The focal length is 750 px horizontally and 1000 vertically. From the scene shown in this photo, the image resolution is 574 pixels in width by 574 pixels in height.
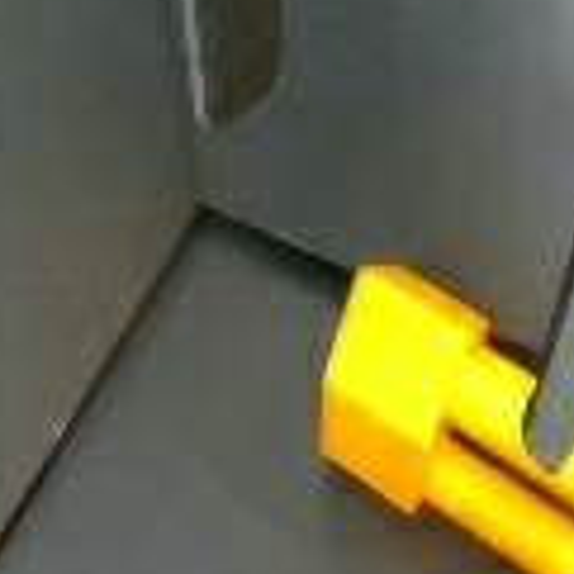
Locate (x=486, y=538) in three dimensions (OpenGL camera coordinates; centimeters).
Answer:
(7.2, -6.8, -25.9)

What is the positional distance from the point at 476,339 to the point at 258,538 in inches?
3.93

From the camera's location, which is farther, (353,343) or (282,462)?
(282,462)

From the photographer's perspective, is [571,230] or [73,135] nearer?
[571,230]

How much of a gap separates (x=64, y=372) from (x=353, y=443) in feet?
0.399

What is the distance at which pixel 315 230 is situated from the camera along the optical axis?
33.5cm

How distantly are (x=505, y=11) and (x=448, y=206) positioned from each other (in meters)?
0.062

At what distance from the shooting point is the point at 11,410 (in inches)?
11.43

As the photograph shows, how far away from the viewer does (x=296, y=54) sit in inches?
13.26

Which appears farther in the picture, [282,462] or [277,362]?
[277,362]

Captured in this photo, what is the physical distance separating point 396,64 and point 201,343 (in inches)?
4.82

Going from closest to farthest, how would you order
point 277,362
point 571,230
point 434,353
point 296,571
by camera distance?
1. point 434,353
2. point 296,571
3. point 571,230
4. point 277,362

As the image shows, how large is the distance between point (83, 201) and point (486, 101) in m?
0.170

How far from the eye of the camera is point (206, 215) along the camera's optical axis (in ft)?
1.197

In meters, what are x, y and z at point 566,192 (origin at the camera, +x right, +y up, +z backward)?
(0.112, 0.028, -0.293)

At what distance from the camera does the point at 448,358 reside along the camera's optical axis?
23.8 cm

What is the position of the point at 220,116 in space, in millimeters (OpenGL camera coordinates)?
(-15, 29, -175)

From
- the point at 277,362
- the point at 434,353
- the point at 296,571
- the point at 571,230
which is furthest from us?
the point at 277,362

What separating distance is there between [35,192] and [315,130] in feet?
0.389

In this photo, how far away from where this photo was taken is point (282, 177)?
34.1cm

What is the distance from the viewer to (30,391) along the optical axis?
295 mm

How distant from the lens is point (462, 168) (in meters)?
0.309

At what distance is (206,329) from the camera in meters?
0.332
